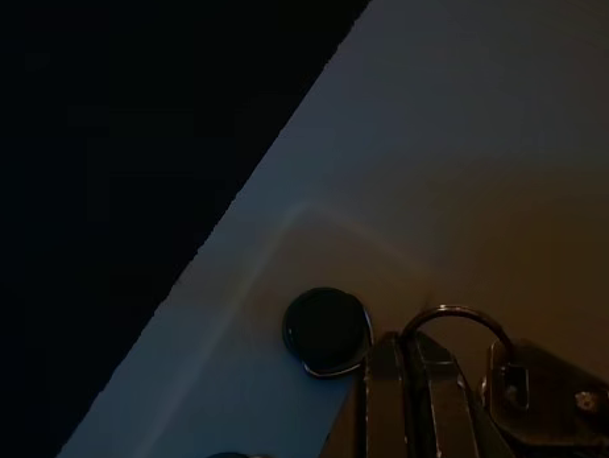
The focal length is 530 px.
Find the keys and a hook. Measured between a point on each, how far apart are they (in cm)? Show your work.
Keys: at (572, 417), depth: about 10.7 cm
Hook: at (327, 327), depth: about 12.0 cm
Offset across the image: about 5.3 cm
Depth offset = 12.0 - 10.7 = 1.3 cm
Distance = sqrt(offset across the image^2 + depth offset^2) = sqrt(5.3^2 + 1.3^2) = 5.5 cm
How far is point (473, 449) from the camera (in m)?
0.076
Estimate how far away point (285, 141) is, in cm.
14.4
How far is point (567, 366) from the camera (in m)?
0.112
